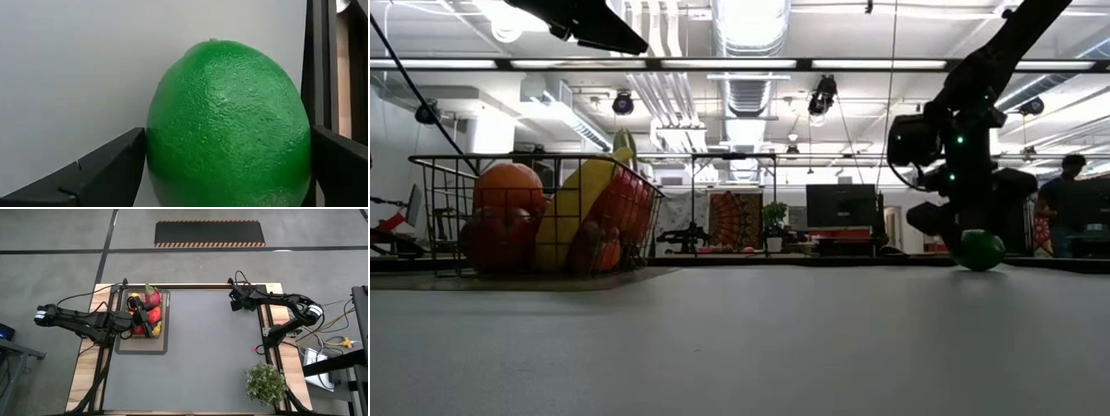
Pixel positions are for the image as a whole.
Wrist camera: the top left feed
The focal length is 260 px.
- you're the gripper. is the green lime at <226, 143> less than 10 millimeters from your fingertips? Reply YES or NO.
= NO
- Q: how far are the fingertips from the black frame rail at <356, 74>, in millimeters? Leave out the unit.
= 150
